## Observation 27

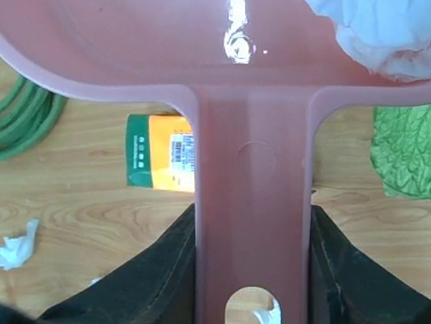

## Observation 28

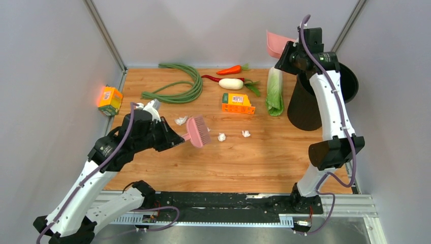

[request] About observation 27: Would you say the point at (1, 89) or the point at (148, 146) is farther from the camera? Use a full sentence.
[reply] Of the point at (1, 89) and the point at (148, 146), the one with the larger depth is the point at (1, 89).
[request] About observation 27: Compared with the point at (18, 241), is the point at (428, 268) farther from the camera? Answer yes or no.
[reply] no
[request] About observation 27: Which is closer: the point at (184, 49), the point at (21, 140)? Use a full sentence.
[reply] Between the point at (184, 49) and the point at (21, 140), the one more in the foreground is the point at (184, 49).
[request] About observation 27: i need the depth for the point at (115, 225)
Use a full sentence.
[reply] The point at (115, 225) has a depth from the camera of 55.5 cm.
